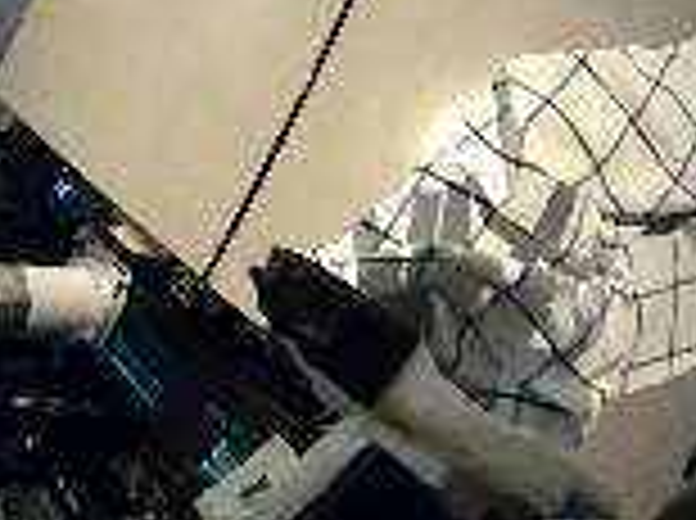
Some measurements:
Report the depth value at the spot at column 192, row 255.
32.1 cm
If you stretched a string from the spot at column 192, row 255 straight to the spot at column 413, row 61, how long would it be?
28.2 cm
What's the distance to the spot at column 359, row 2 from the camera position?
29.7 cm
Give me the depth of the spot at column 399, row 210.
26.1 cm
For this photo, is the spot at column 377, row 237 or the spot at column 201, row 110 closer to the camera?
the spot at column 377, row 237
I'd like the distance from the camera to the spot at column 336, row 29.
30.7 cm
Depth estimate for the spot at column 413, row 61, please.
29.0 cm
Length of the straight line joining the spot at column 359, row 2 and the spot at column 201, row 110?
20.6 cm
